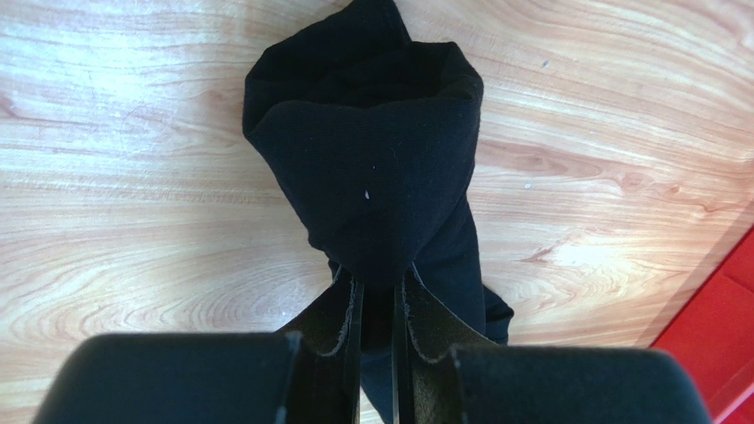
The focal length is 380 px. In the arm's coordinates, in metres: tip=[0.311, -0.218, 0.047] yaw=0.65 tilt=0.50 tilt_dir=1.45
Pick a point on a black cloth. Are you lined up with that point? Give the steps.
Black cloth: pixel (375, 131)
Spot straight below the gripper: (351, 217)
Offset right in the image ~ -0.006 m (measured parallel to the ground, though from here the point appears right of the landing spot)
Offset up in the image ~ 0.058 m
Image right, in the arm's axes = (cos(yaw), sin(yaw)) = (cos(0.65), sin(0.65)) = (0.796, 0.605)
Image up, in the arm's axes = (-sin(yaw), cos(yaw)) = (-0.605, 0.796)
Move = offset right * image right + offset up * image up = -0.006 * (0.796, 0.605) + 0.058 * (-0.605, 0.796) = (-0.040, 0.043) m
Goal = tip + move = (0.311, -0.218) + (-0.040, 0.043) = (0.271, -0.175) m
Distance to move = sqrt((-0.040)**2 + 0.043**2) = 0.059 m
Lined up (within 0.02 m)? 0.059 >= 0.02, so no
